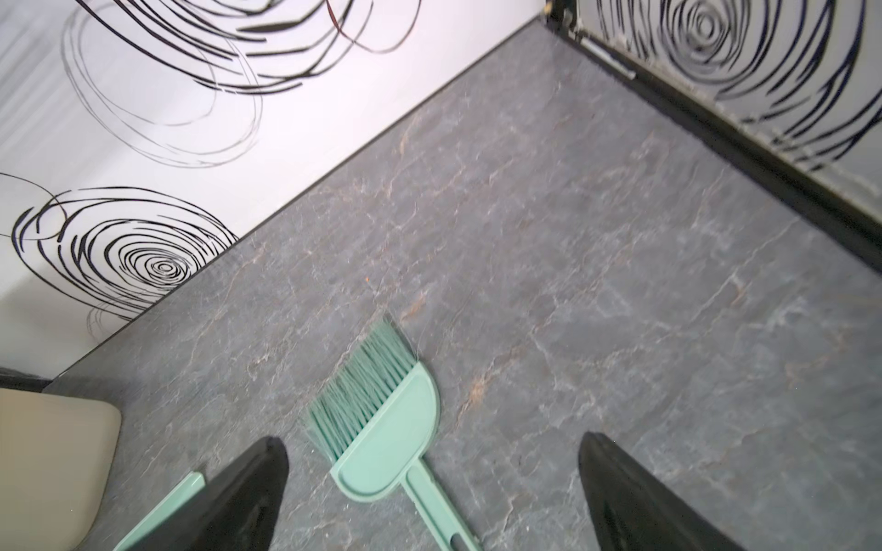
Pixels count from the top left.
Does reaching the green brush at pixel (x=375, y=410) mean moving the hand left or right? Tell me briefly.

Left!

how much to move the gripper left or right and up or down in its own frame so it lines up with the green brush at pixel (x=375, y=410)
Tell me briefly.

Shift 50 mm to the left and 149 mm down.

